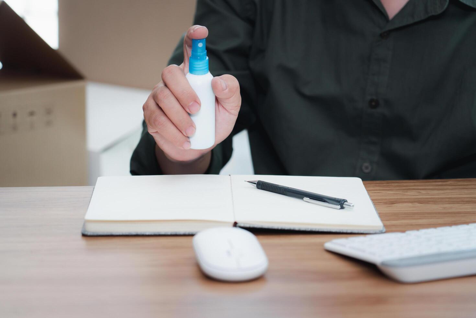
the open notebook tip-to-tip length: 28.9 centimetres.
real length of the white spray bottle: 11.2 centimetres.
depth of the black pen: 73.6 centimetres.
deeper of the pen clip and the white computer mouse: The pen clip.
